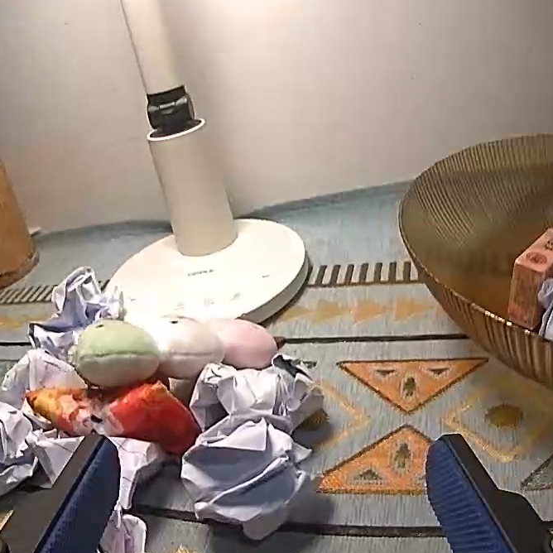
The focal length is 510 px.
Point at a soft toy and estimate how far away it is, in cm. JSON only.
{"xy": [113, 351], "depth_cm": 22.8}
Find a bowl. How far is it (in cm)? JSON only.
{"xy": [491, 198], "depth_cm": 34.5}
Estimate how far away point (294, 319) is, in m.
0.338
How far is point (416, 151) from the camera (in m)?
0.396
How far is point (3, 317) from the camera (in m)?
0.427
